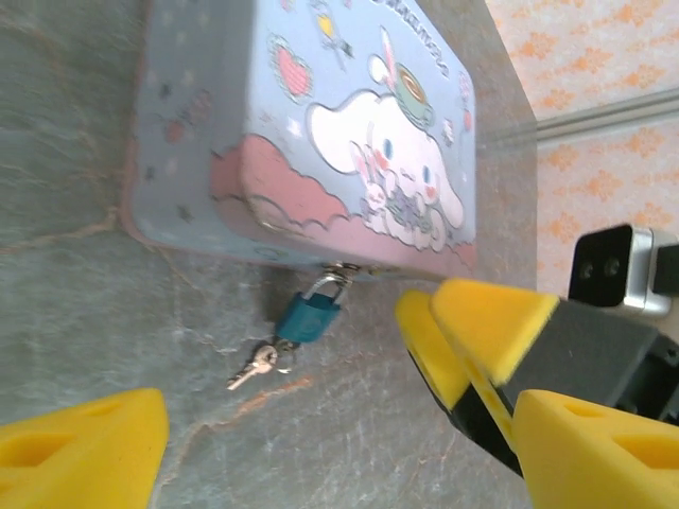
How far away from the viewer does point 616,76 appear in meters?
0.669

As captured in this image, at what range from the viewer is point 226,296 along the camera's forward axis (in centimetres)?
19.3

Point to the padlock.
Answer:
(309,317)

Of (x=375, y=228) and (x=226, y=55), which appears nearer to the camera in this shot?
(x=226, y=55)

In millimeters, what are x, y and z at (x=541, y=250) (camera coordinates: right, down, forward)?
(375, -8, 750)

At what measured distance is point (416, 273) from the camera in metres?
0.192

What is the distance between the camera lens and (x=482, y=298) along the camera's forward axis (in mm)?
144

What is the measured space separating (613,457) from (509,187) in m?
0.573

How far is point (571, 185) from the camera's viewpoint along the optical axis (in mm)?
755

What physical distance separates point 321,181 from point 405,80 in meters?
0.081

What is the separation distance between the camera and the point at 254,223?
0.114 metres

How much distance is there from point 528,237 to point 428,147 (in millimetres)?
528

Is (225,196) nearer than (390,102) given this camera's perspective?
Yes

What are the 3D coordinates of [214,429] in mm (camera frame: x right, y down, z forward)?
(-53, 77, 183)

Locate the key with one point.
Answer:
(255,368)

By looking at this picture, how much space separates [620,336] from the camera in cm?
13.1

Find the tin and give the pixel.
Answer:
(318, 127)

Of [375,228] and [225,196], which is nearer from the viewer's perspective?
[225,196]

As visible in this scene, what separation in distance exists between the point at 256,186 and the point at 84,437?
68mm

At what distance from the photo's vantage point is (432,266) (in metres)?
0.194
